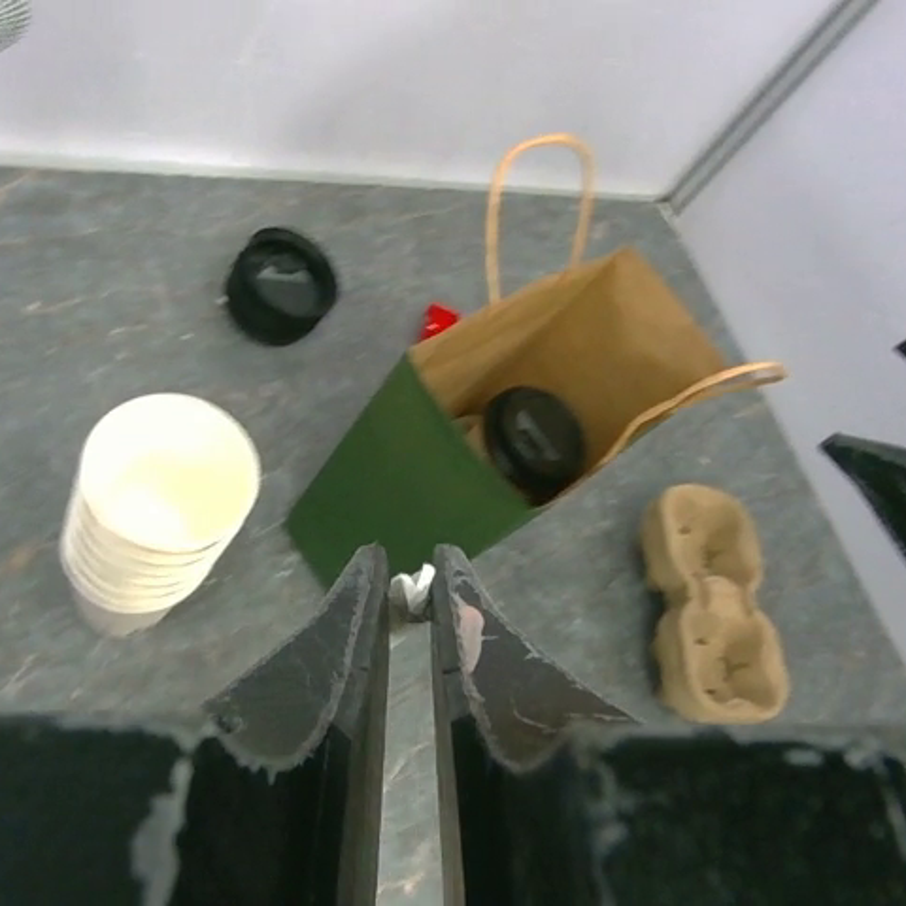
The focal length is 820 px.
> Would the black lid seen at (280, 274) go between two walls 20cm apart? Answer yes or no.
Yes
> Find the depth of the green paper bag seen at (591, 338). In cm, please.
61.6cm
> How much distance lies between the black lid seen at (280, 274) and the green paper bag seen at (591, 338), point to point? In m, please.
0.283m
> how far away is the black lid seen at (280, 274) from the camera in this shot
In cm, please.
72.2cm
